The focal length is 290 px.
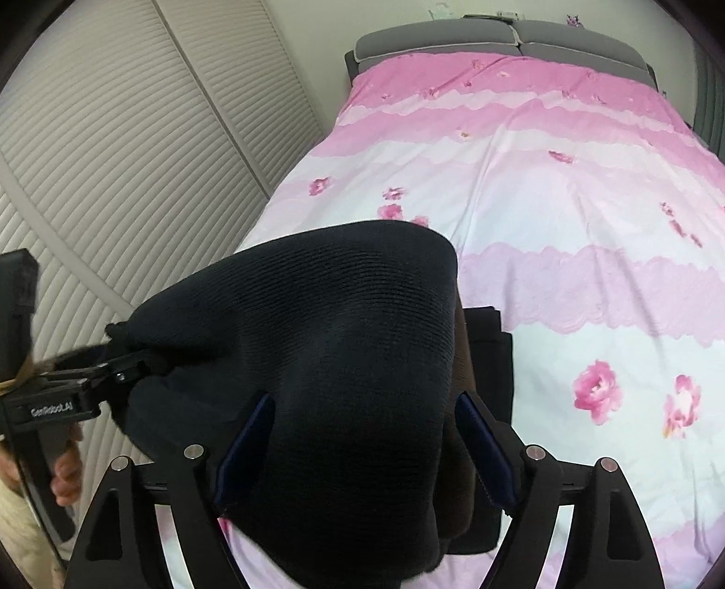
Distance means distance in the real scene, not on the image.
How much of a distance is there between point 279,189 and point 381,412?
0.712 meters

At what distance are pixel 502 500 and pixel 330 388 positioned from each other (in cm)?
6.7

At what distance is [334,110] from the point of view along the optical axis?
1.798 m

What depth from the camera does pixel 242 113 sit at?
116.4 centimetres

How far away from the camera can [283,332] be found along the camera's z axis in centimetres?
12.5

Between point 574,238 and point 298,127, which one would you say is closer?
point 574,238

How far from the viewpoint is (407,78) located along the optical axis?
901 mm

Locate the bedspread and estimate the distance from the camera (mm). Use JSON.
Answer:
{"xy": [569, 205], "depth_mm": 358}

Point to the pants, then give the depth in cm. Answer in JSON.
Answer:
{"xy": [341, 367], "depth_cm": 9.8}

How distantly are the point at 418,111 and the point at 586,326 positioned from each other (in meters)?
0.796

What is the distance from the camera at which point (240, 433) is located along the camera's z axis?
0.249 ft

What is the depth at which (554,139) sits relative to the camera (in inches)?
18.83

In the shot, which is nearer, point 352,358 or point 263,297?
point 352,358

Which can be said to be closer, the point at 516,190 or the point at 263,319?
the point at 263,319

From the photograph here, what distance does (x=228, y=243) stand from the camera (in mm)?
1205

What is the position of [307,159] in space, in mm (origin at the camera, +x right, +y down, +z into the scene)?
(-159, -393, 752)

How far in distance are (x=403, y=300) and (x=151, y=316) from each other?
5.79 inches

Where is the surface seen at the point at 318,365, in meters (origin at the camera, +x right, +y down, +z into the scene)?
(-0.016, 0.026, 0.102)

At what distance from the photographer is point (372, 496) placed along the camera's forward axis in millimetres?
74
